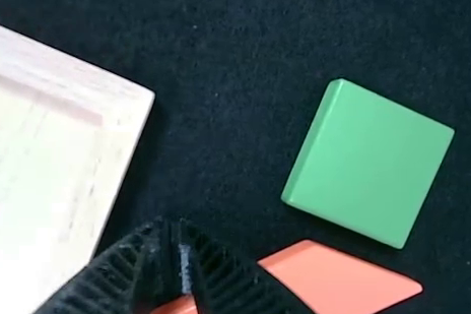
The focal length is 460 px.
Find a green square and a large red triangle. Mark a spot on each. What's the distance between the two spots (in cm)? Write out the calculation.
Green square: at (368, 161), depth ≈ 12.3 cm
Large red triangle: at (343, 288), depth ≈ 12.6 cm
Offset across the image ≈ 3.5 cm
Depth offset = 12.6 − 12.3 = 0.3 cm
Straight-line distance = √(offset across the image² + depth offset²) = √(3.5² + 0.3²) = 3.5 cm
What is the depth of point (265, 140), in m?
0.13
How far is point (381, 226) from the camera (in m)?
0.13
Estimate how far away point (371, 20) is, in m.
0.13
